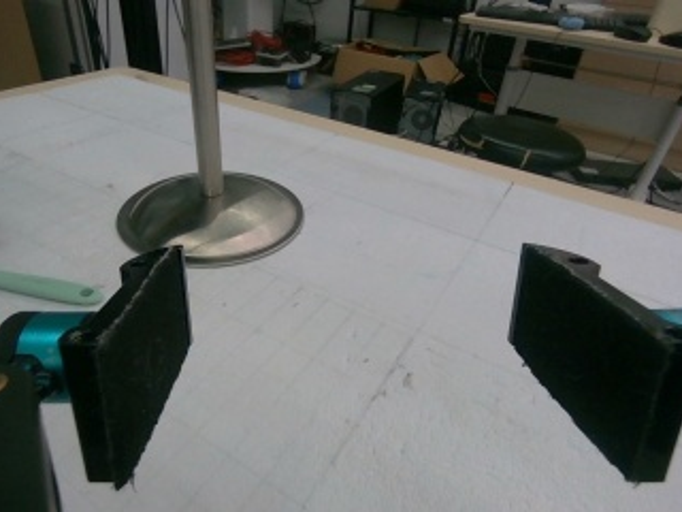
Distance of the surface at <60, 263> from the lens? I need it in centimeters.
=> 30.1 cm.
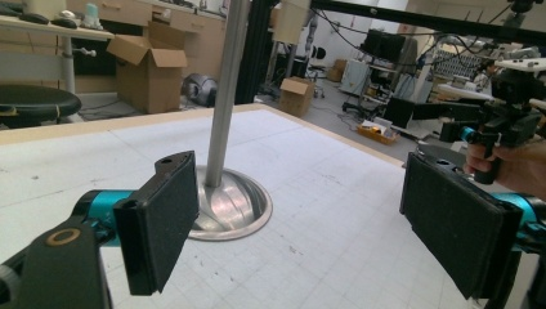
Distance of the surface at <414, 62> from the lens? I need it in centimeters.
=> 357.3 cm.
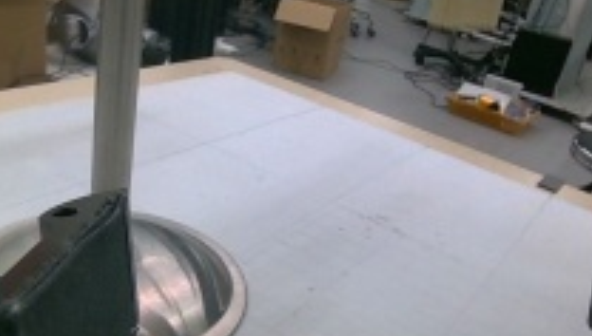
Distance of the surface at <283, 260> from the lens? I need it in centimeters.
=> 38.1 cm.
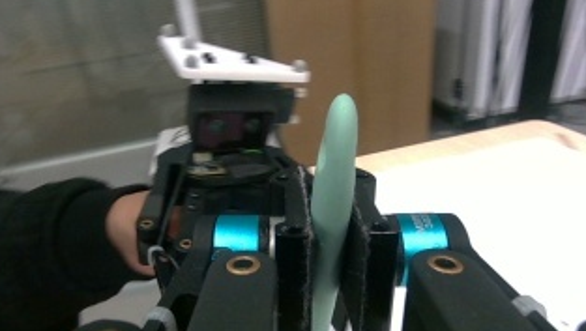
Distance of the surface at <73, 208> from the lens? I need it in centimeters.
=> 32.4 cm.
